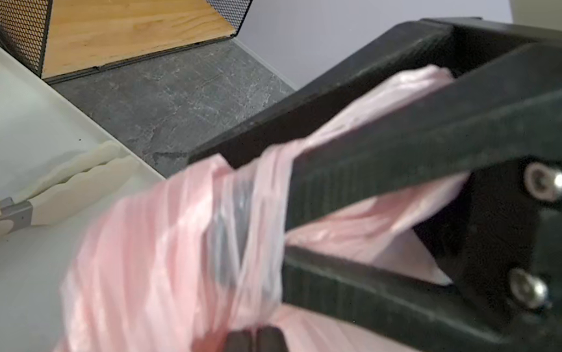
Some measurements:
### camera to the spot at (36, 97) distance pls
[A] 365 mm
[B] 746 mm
A

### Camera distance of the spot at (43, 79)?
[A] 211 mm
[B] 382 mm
B

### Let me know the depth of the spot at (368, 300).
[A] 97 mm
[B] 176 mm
A

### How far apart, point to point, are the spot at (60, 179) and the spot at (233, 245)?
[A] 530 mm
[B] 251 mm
B

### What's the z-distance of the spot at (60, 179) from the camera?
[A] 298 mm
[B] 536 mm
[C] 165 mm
A

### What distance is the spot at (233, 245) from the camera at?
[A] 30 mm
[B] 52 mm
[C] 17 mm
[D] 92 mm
D

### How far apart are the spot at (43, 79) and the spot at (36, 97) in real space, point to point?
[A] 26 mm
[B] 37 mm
A

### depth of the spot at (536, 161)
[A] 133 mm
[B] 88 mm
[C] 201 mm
B

